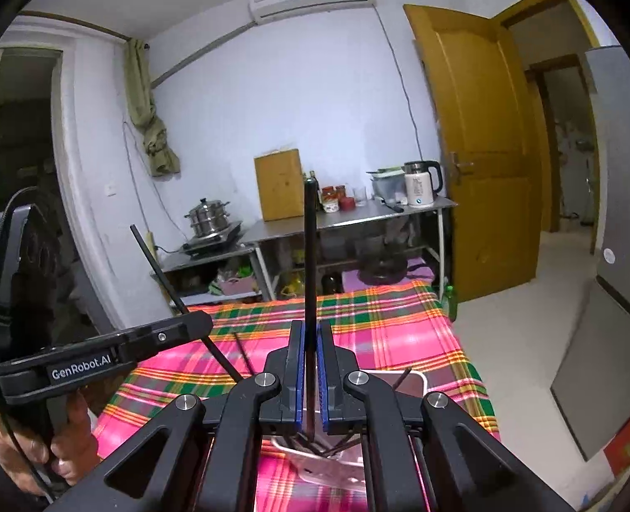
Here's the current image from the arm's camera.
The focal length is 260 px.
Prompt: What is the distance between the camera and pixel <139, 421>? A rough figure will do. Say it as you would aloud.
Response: One foot

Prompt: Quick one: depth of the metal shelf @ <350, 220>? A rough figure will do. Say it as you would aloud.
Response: Four feet

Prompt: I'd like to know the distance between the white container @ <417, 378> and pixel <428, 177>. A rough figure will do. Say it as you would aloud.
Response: Four feet

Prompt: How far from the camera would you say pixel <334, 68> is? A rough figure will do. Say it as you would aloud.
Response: Four feet

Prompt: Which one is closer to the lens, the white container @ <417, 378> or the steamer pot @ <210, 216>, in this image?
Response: The white container

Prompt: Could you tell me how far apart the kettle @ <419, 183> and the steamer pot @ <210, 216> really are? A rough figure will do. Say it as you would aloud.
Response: Four feet

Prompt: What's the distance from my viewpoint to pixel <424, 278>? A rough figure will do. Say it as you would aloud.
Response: Four feet

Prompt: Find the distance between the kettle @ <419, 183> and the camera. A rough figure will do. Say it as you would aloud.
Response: Four feet

